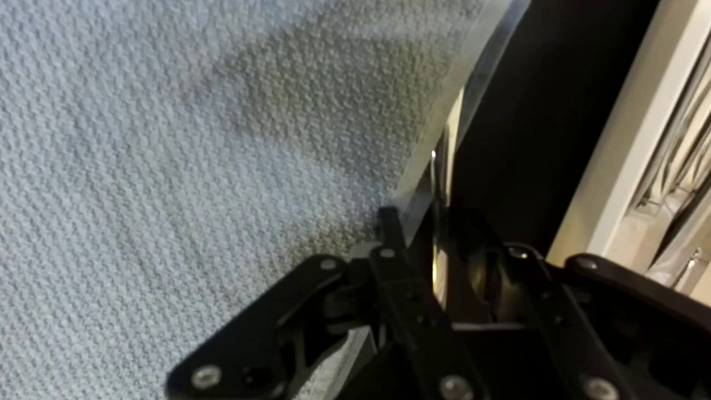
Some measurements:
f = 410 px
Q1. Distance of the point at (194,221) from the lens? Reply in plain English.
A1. Somewhere near 16.2 cm.

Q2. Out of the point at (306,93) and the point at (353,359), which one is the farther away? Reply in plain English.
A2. I'd go with the point at (353,359).

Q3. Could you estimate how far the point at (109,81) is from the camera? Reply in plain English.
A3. Estimated at 14.8 cm.

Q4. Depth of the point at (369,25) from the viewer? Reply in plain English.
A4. Roughly 14.4 cm from the viewpoint.

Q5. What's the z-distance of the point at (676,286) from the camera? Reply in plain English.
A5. 18.2 cm or so.

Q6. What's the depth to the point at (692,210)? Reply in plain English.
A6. Its depth is about 17.3 cm.

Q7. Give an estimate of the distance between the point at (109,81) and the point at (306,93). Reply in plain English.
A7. Close to 7.1 cm.

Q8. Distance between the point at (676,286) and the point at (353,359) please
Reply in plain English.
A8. ~14.8 cm

